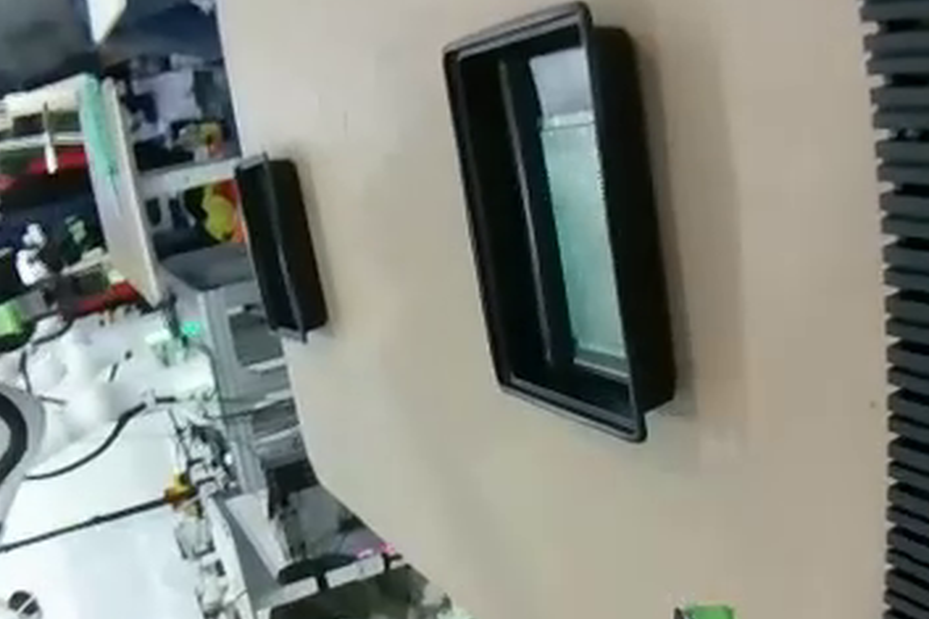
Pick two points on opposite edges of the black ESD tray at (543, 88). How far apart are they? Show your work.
Physical span ≈ 19.2 cm
Opposite edges: (532, 16), (596, 424)
Span in the image = √((596 − 532)² + (424 − 16)²) = 413 px
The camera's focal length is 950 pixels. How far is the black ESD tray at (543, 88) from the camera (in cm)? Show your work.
Depth = focal length × physical span ÷ span in the image = 950 × 19.2 ÷ 413 = 44.2 cm
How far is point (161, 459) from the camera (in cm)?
313.6
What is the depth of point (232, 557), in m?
2.662
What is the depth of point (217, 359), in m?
2.511
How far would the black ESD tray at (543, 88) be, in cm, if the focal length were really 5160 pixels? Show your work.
Depth = focal length × physical span ÷ span in the image = 5160 × 19.2 ÷ 413 = 239.9 cm
